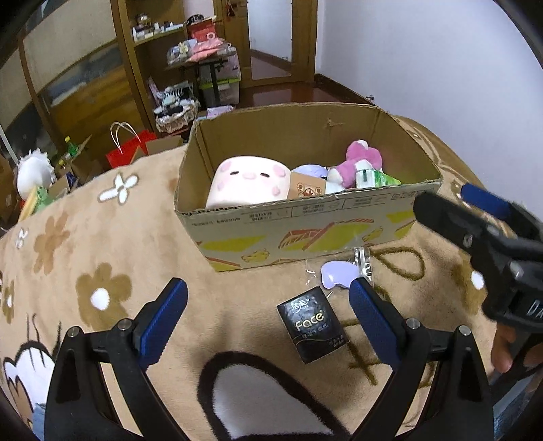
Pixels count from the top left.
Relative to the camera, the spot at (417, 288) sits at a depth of 19.6 cm.
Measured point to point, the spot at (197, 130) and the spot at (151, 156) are 21.7 cm apart.
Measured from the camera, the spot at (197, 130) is 21.1 cm away.
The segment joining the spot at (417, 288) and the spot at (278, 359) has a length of 17.9 cm.
